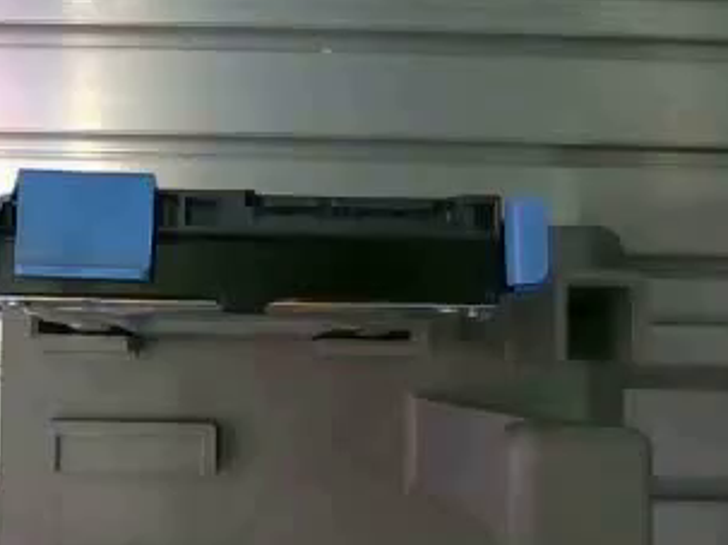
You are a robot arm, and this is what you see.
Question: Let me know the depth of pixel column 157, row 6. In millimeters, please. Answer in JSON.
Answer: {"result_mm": 341}

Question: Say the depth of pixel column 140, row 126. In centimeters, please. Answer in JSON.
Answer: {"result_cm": 33.6}

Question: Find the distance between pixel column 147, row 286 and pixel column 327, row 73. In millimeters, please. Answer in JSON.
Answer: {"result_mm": 186}

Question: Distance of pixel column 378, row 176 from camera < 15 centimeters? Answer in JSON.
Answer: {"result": false}

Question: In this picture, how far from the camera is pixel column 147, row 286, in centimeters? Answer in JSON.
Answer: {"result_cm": 18.0}

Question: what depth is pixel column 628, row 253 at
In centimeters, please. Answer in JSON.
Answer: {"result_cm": 36.0}

